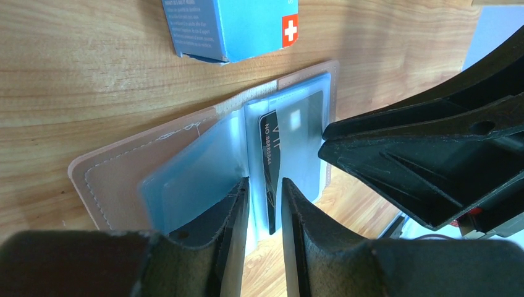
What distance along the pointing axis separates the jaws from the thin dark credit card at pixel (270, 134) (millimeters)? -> 20
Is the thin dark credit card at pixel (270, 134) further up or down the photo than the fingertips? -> Up
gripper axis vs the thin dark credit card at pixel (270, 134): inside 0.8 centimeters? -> Nope
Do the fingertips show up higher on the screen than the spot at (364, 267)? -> Yep
